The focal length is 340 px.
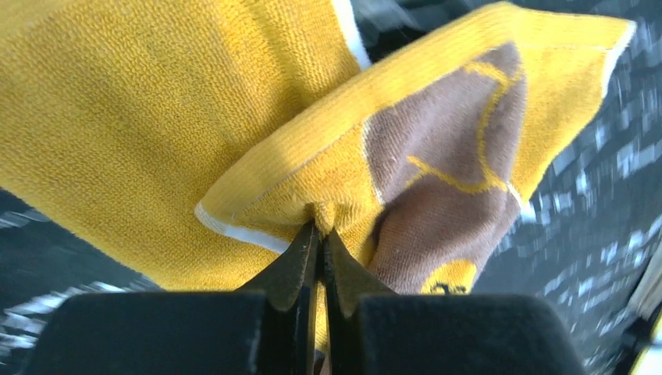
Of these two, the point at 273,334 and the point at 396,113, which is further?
the point at 396,113

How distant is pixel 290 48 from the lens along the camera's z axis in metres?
0.110

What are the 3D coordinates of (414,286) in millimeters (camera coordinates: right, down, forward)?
(41, 44, 157)

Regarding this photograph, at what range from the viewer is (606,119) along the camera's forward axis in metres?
0.213

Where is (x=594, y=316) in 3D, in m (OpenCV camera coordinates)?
(0.311, 0.145, 0.384)

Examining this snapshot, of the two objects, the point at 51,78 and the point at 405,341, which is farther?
the point at 51,78

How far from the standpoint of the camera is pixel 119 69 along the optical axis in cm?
9.7

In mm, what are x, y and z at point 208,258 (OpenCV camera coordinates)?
(-47, 27, 136)

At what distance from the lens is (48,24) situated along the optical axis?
0.286 ft

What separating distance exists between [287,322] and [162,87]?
0.270ft

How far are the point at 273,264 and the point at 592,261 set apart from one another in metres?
0.339

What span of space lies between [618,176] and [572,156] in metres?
0.072

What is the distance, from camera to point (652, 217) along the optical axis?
311 mm

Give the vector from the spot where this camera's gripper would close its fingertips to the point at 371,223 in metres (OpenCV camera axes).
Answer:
(0.024, -0.003, 0.009)

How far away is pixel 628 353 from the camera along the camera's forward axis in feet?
1.669

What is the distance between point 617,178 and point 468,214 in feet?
0.599

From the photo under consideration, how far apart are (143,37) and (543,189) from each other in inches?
9.44

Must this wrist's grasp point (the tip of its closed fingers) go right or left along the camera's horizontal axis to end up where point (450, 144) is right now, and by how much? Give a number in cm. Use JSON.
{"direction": "right", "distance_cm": 5.9}

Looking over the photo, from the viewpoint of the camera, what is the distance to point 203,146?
11.5cm

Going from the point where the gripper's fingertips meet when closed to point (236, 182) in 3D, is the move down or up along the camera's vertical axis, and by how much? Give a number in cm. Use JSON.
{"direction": "up", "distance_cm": 2.2}

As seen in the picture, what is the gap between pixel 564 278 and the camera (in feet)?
0.994

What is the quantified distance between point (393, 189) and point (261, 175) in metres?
0.064

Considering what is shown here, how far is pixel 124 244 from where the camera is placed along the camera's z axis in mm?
122

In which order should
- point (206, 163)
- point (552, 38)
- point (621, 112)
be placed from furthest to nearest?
point (621, 112) → point (552, 38) → point (206, 163)

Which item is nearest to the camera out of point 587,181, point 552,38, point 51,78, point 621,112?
point 51,78

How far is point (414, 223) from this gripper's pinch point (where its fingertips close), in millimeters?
44
